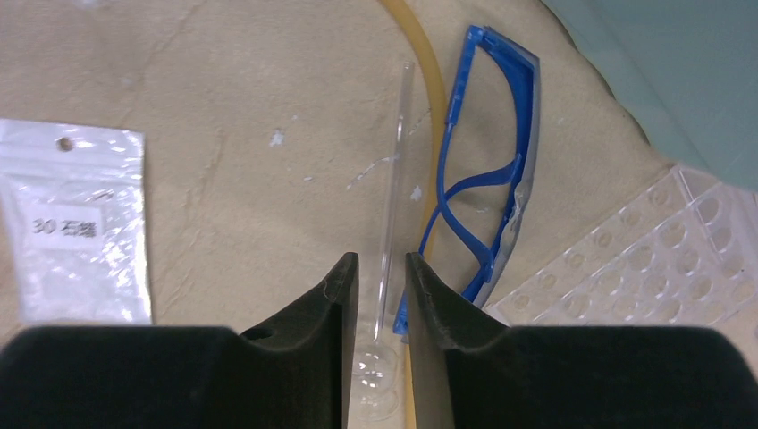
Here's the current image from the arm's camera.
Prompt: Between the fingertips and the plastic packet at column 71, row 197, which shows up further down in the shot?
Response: The fingertips

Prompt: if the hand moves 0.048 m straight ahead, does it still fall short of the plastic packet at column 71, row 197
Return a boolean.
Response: False

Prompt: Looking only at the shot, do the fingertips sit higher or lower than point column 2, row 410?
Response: Higher

